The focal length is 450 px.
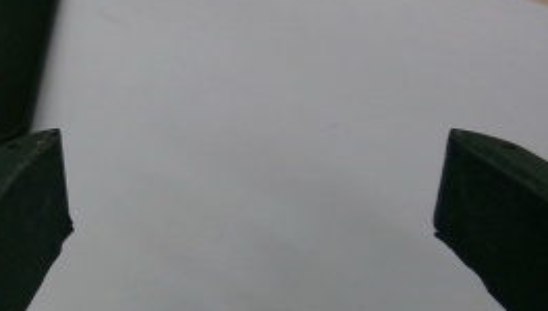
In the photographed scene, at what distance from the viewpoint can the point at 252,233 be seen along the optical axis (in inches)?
7.44

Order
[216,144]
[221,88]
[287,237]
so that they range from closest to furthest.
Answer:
[287,237] < [216,144] < [221,88]

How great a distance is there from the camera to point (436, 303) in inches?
7.34

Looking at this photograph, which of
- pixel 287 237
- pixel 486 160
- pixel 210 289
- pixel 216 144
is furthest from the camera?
pixel 216 144

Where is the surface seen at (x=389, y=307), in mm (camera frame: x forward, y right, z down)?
(181, 42, 57)

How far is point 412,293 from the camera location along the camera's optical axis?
0.614 ft

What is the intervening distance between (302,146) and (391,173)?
0.044 m

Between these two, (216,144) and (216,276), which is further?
(216,144)

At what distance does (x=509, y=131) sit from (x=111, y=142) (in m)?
0.211

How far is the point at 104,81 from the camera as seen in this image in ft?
0.749

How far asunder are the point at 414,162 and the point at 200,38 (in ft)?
0.457

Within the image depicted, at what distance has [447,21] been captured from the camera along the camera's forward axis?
1.086ft

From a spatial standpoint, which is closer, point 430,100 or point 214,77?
point 214,77

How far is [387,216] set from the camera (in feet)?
0.686

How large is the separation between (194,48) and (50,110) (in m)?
0.092

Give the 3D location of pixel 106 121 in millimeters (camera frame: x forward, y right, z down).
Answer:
(211, -82, -17)

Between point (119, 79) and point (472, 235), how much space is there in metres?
0.191

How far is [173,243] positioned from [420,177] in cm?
12.3

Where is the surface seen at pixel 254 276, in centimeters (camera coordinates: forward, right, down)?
(17.7, -0.8, 4.6)

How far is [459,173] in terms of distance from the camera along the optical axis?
96 millimetres

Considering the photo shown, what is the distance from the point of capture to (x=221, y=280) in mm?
172

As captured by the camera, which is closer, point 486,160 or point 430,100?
point 486,160

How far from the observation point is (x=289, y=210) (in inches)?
7.88
